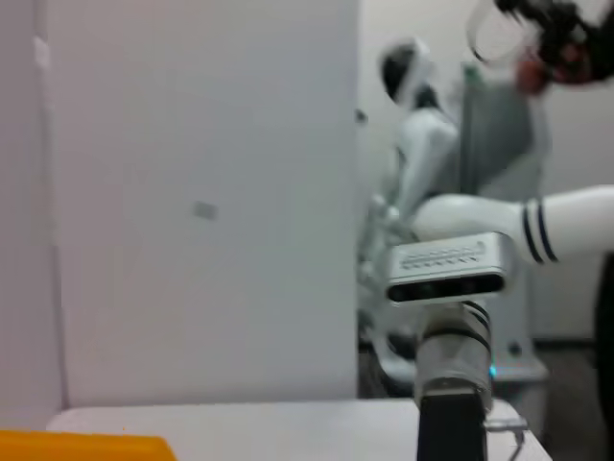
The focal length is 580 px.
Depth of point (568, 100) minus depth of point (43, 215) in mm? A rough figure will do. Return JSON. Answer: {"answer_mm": 2074}
